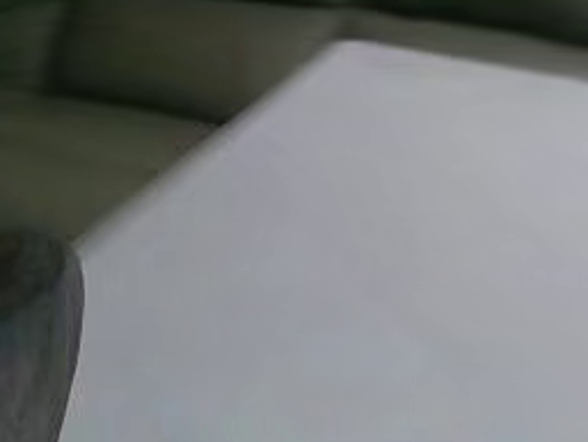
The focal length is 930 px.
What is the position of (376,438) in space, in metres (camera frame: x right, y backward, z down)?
(0.023, -0.255, 0.060)

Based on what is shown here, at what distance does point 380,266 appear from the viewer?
14.43 inches

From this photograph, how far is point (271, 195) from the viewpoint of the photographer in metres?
0.427

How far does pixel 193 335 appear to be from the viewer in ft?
0.969

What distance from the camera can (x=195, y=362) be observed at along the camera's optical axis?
0.916 ft

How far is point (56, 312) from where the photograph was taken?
93mm

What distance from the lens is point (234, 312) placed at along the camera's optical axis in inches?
12.32

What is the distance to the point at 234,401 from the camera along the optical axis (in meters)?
0.262

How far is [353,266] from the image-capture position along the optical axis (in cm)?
36.3

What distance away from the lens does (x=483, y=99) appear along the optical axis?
2.250 ft
